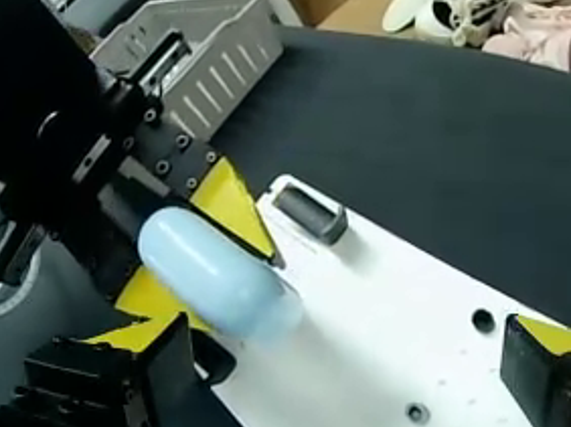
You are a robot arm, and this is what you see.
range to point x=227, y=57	0.417 meters
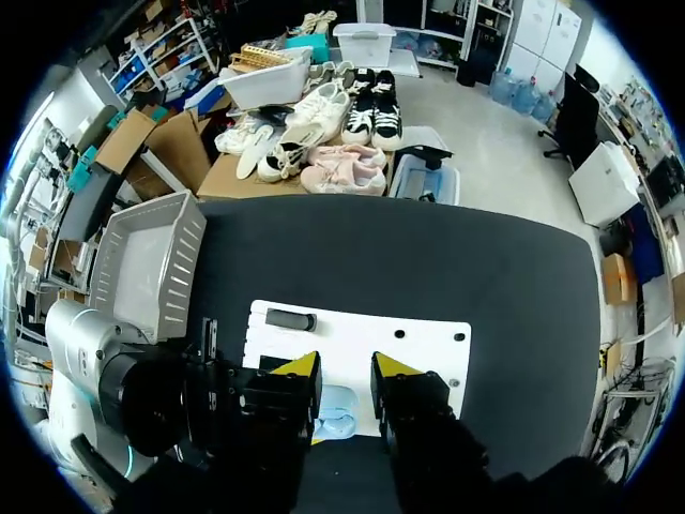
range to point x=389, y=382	0.081 meters
